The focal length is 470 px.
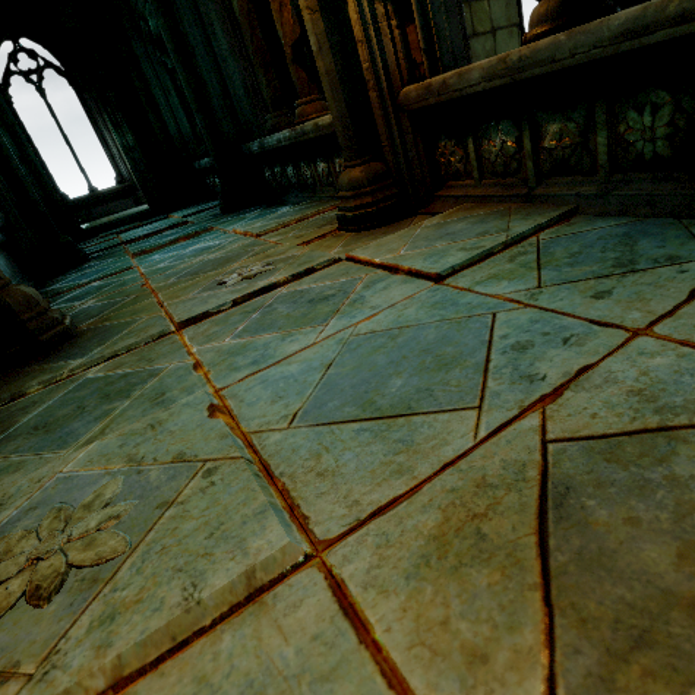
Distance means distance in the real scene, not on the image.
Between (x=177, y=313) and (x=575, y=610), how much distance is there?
2387 mm

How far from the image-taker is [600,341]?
1227 millimetres

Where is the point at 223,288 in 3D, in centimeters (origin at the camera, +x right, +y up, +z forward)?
(-72, 34, 282)

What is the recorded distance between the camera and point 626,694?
55 centimetres

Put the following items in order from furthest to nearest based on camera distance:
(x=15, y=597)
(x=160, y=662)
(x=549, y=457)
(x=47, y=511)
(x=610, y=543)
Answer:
(x=47, y=511) > (x=15, y=597) > (x=549, y=457) > (x=160, y=662) > (x=610, y=543)

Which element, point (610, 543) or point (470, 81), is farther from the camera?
point (470, 81)

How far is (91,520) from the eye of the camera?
1149 millimetres

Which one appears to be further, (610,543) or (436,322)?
(436,322)

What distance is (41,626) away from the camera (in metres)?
0.92

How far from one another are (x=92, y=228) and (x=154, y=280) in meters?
7.34

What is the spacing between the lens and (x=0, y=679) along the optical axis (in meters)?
0.84

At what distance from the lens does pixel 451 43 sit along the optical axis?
9.04 feet

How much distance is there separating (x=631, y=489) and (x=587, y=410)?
0.24 metres

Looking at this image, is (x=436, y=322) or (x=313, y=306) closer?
(x=436, y=322)

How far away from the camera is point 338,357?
1.63 meters

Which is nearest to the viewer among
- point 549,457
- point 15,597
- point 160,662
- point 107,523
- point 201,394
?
point 160,662

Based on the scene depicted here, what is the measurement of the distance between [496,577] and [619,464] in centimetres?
33

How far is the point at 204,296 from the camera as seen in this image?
2795mm

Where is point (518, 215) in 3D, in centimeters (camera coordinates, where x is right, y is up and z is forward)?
(91, 70, 240)

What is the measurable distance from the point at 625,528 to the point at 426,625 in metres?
0.36

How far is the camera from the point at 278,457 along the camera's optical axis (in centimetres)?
122

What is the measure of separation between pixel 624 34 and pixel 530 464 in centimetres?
177

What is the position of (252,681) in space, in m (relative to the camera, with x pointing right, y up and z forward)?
(-0.14, -0.51, 0.73)
